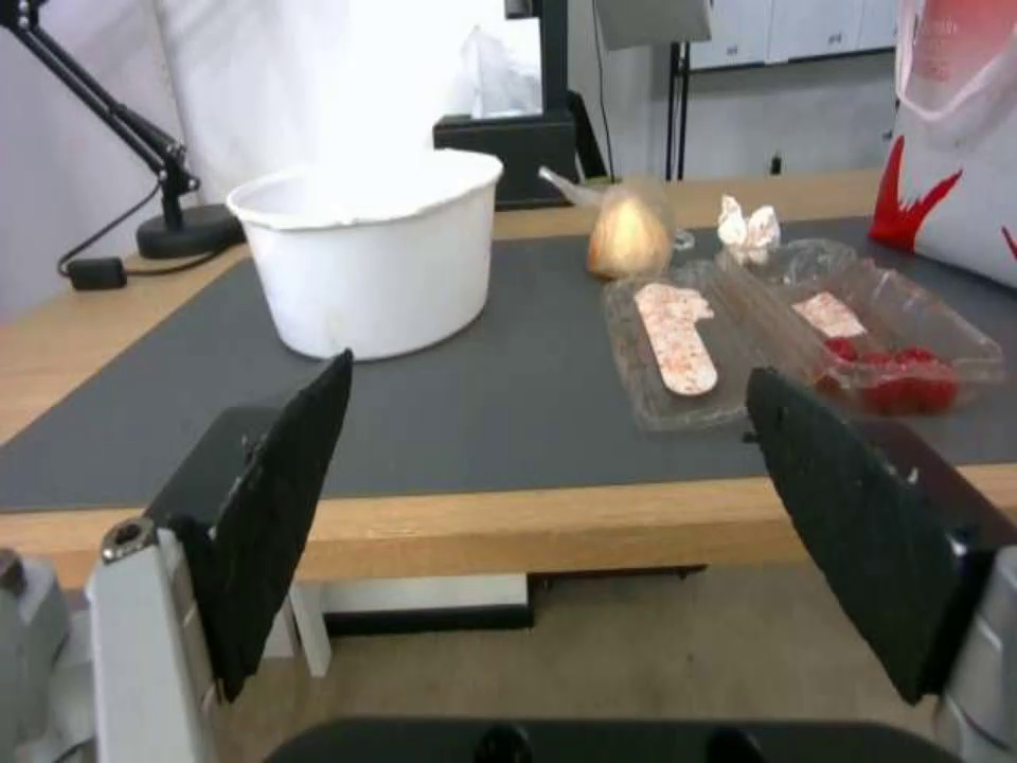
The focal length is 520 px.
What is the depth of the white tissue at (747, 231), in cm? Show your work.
Actual span ≈ 5.7 cm
Edges: (718, 227), (779, 237)
Apparent span = √((779 - 718)² + (237 - 227)²) = 62 px
Depth = focal length · actual span / apparent span = 520 · 5.7 / 62 = 47.8 cm
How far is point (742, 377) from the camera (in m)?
0.34
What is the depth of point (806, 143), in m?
3.00
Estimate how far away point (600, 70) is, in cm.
282.7
